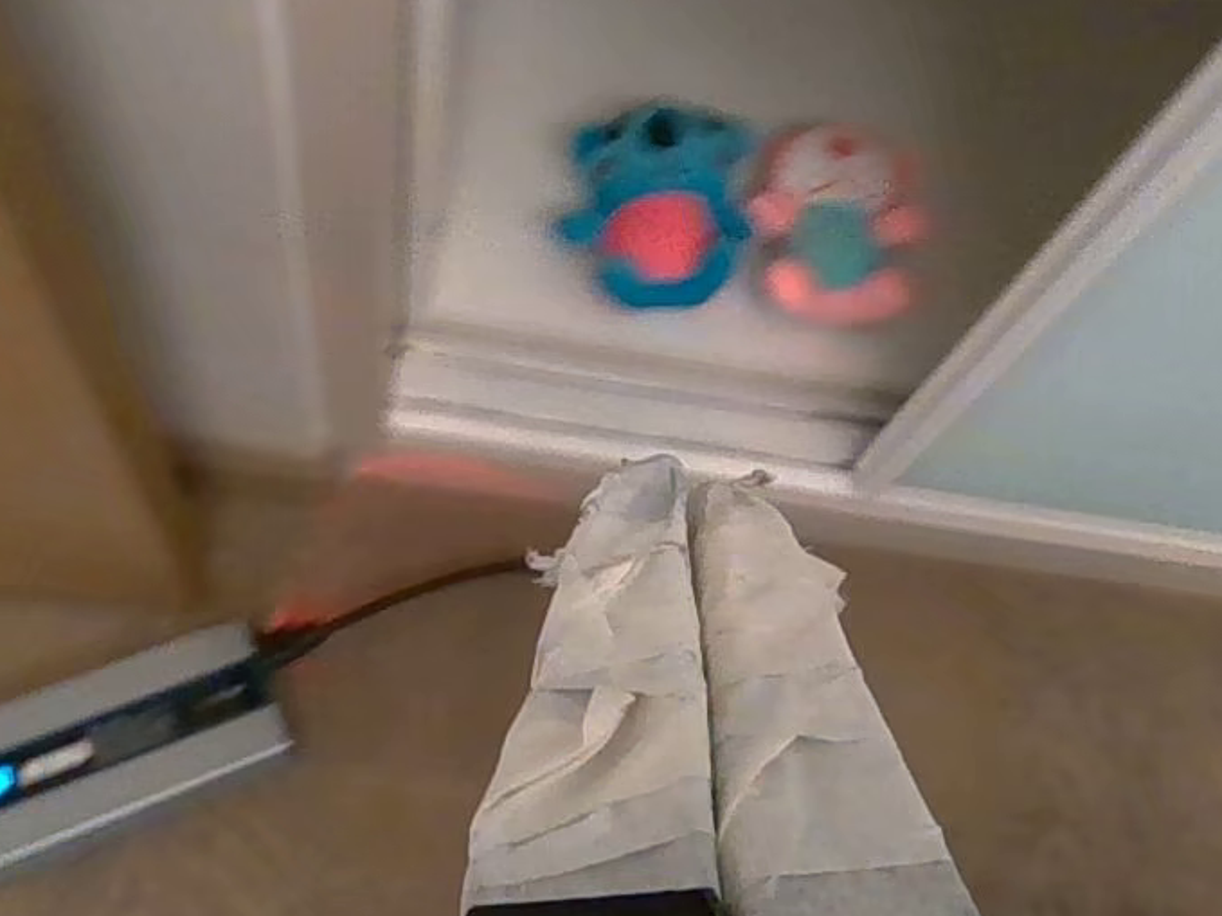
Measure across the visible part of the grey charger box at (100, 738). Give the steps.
Real size ~ 10.6 cm
Opposite edges: (78, 677), (131, 819)
Apparent size = sqrt((131 - 78)**2 + (819 - 677)**2) = 152 px
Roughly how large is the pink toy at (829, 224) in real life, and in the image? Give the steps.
Real size ~ 13.3 cm
Opposite edges: (750, 207), (912, 242)
Apparent size = sqrt((912 - 750)**2 + (242 - 207)**2) = 166 px
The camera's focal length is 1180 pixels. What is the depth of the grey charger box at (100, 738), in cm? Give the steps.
Depth = focal length * real size / apparent size = 1180 * 10.6 / 152 = 82.3 cm
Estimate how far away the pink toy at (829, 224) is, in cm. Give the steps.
Depth = focal length * real size / apparent size = 1180 * 13.3 / 166 = 94.5 cm
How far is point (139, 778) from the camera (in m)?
0.797
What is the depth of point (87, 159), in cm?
59.1
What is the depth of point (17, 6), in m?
0.499
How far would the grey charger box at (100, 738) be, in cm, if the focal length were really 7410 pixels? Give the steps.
Depth = focal length * real size / apparent size = 7410 * 10.6 / 152 = 516.8 cm
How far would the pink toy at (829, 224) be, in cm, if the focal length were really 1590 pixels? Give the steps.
Depth = focal length * real size / apparent size = 1590 * 13.3 / 166 = 127.4 cm
